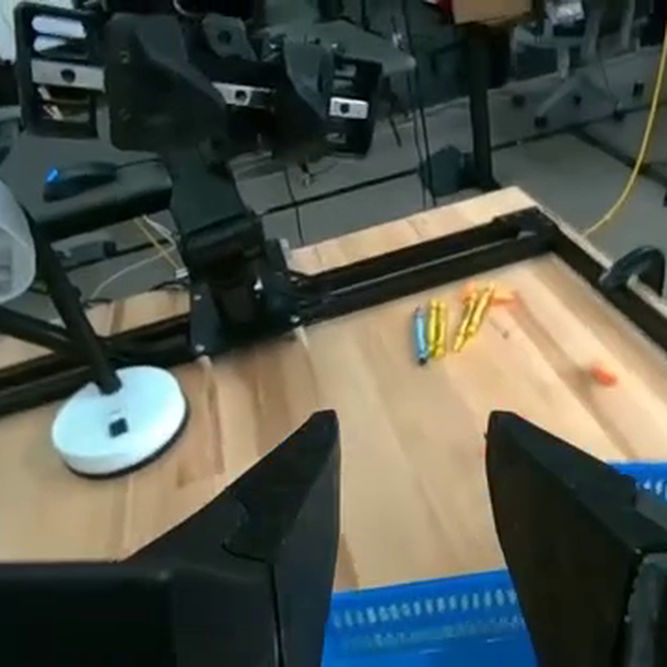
> sideways offset the blue basket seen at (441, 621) vs gripper
(a) 1.4 inches left (b) 1.4 inches right
b
> For the tool to point directly at the blue basket, does it move up or down in the camera picture?
(a) up (b) down
b
> Tell me how much farther the gripper must advance to line up with the blue basket.
(a) 12.5 inches (b) 7.1 inches (c) 4.1 inches (d) 2.3 inches
b
